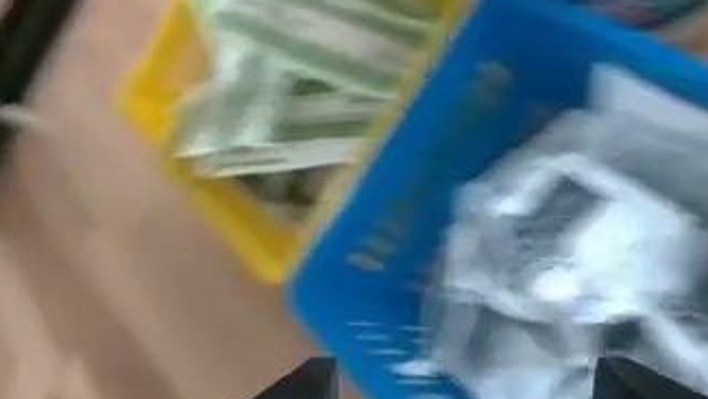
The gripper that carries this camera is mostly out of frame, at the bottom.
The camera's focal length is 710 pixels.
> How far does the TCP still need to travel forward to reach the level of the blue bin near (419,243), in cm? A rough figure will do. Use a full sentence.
In the pointing direction, the distance still to close between the jaws and the blue bin near (419,243) is 12 cm.
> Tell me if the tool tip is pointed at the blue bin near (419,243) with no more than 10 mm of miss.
no
